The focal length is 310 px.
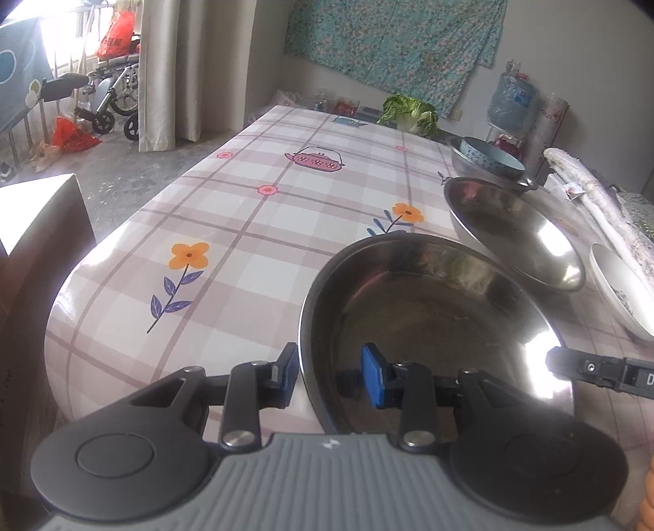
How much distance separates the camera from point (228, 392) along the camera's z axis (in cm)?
7.9

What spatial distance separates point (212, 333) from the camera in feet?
0.575

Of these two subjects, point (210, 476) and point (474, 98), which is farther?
point (474, 98)

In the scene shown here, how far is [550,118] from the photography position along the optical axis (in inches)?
57.85

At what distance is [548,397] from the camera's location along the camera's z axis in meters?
0.147

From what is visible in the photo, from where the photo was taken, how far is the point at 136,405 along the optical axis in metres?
0.067

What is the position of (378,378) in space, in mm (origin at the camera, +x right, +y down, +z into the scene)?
(17, 35, 102)

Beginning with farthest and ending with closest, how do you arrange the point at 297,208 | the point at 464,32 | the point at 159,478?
1. the point at 464,32
2. the point at 297,208
3. the point at 159,478

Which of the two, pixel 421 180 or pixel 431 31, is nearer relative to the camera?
pixel 421 180

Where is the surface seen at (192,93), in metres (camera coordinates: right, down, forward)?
(-0.701, -0.944, 1.233)

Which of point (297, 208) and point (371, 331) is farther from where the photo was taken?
point (297, 208)

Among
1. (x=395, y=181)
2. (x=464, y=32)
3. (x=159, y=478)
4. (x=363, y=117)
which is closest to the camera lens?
(x=159, y=478)

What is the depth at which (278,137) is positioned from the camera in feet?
1.347

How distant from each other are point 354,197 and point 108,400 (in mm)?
288

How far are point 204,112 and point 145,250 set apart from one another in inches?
67.90

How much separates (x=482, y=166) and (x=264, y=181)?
0.305m

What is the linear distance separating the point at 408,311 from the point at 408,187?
22.5 centimetres

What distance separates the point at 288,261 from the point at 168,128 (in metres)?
1.490

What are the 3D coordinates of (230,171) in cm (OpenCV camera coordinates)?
(-11.2, -12.1, 31.7)

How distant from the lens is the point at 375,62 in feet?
5.431

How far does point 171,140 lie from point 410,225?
1506 mm

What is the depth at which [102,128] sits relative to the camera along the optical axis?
141.2 cm

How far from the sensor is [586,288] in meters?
0.298
